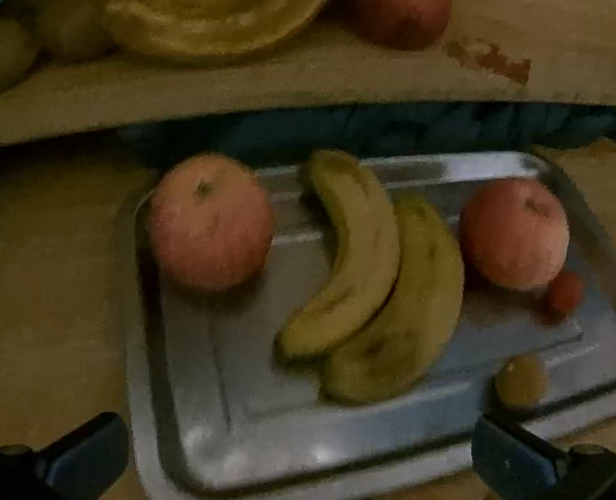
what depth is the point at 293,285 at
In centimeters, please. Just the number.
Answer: 29.9
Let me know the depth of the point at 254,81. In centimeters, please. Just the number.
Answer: 31.2
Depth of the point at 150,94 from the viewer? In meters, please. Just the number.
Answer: 0.300
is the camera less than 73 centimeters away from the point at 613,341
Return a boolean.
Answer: true
